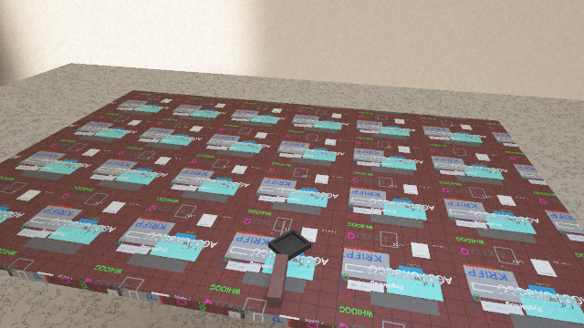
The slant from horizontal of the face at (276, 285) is 1 deg.
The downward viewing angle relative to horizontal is 30 deg.
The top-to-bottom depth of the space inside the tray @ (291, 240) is 0.8 cm.
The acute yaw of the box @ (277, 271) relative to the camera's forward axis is 6 deg.
